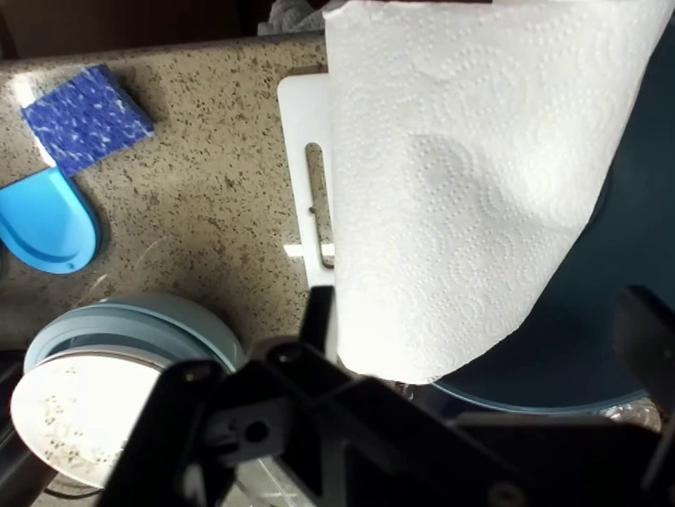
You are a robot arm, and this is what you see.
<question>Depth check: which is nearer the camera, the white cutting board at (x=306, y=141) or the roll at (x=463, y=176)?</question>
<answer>The roll.</answer>
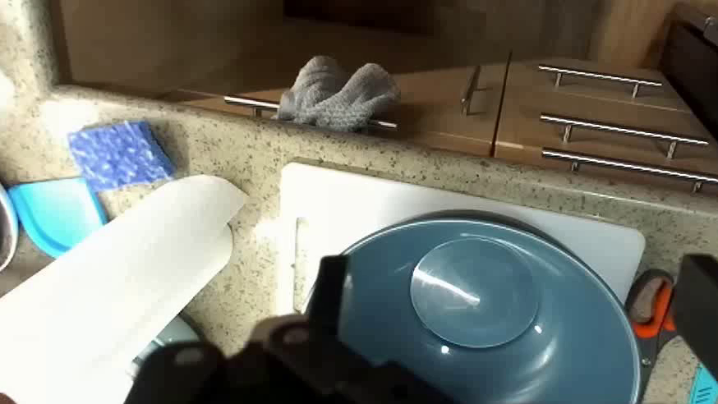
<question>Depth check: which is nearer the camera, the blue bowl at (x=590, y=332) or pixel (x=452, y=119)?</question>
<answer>The blue bowl at (x=590, y=332).</answer>
